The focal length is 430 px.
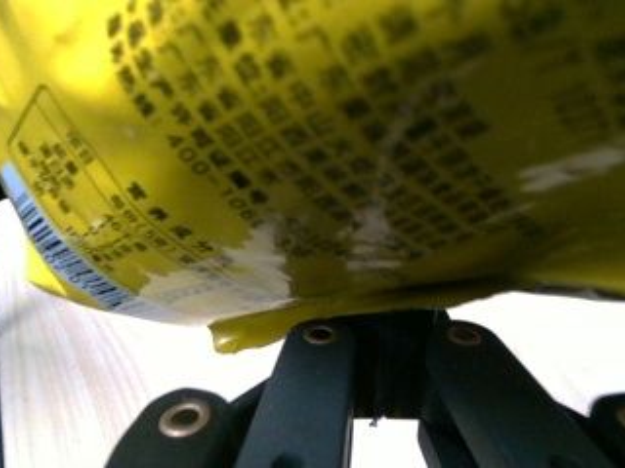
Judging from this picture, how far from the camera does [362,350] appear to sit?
7.8 cm

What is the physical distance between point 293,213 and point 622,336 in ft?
0.861

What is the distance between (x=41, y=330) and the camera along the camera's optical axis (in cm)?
24.8

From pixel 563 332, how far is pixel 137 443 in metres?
0.254

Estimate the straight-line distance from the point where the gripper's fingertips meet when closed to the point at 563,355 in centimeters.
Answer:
18.3

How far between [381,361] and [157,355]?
187 millimetres

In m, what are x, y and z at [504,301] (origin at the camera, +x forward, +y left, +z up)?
(0.264, -0.121, -0.043)

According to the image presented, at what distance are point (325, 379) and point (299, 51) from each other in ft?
0.145

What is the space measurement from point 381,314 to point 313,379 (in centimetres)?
2.1

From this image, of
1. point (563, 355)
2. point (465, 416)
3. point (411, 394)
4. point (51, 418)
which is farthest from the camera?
point (563, 355)

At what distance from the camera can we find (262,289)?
0.068 m

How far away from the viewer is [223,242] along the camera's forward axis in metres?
0.068

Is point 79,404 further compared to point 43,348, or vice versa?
point 43,348

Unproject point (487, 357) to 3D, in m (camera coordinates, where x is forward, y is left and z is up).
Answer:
(0.066, -0.028, -0.020)

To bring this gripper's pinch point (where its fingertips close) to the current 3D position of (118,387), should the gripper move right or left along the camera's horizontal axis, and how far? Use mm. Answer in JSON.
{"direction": "left", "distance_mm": 110}

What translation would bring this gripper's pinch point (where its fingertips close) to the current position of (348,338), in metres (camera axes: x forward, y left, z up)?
(-0.040, 0.006, -0.011)

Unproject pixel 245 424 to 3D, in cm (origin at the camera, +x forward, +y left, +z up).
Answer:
(6.3, 1.0, -2.8)

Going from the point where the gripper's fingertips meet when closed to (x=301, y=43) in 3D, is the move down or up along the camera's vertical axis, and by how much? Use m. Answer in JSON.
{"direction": "up", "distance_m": 0.027}

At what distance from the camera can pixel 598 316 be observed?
25.2 cm

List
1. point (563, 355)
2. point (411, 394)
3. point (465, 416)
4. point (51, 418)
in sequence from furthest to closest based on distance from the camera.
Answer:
point (563, 355) → point (51, 418) → point (411, 394) → point (465, 416)

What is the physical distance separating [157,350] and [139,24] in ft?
0.708

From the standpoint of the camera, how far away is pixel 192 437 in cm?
5.4

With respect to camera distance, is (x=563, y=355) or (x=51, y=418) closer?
(x=51, y=418)

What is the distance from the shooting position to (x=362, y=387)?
7.9 centimetres

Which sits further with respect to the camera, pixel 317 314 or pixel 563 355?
pixel 563 355

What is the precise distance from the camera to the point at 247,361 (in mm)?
228

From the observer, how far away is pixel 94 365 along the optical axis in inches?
8.96
